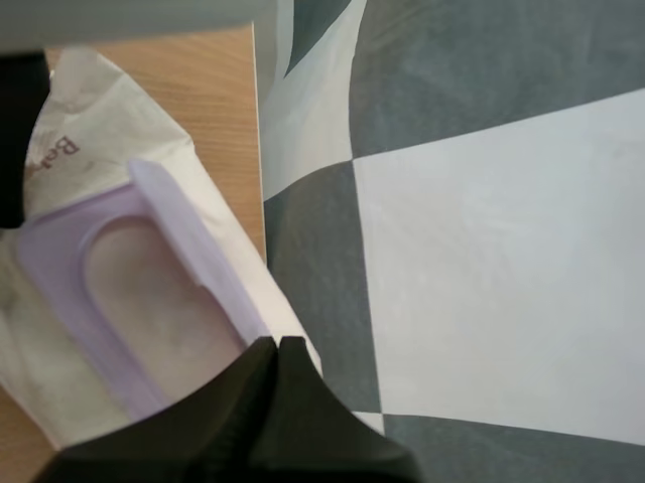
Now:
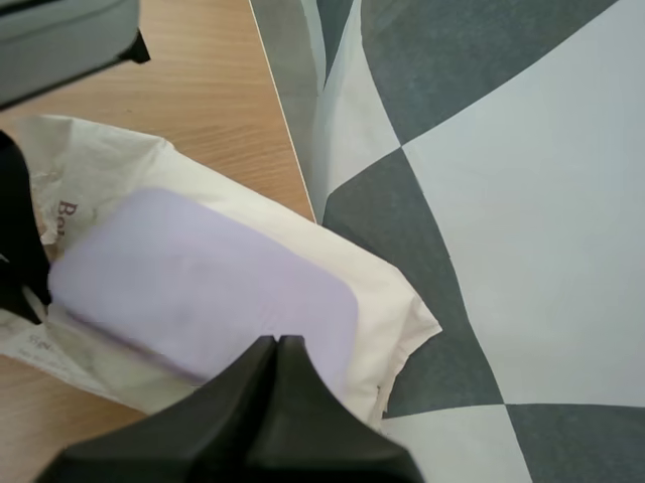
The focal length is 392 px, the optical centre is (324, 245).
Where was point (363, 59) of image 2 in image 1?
[349, 77]
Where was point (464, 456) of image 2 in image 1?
hidden
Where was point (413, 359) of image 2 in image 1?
hidden
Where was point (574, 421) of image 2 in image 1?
[444, 431]
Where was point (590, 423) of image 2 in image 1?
[455, 433]
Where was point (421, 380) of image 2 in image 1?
hidden
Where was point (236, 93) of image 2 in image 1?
[215, 59]
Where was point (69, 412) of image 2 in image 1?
out of view
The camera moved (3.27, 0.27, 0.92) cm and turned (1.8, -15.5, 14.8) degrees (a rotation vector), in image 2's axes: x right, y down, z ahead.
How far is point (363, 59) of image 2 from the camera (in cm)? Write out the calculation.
Same point in image 1: (349, 77)
Lens distortion: small
Without the rotation = (349, 77) rotated by (-1.8, 15.5, -14.8) degrees = (413, 70)
Parallax in x = 413 - 363 = 50 px
Pixels from centre = 413 - 324 = 89 px
Depth = (focal length × move right - pixels from centre × move ahead) / parallax = (392 × 3.27 - 89 × 0.92) / 50 = (1281.84 - 81.88) / 50 = 1199.96 / 50 = 24.0 cm
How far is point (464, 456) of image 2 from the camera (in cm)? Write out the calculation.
Same point in image 1: hidden, so can't triangulate
Estimated depth ≈ 22.2 cm
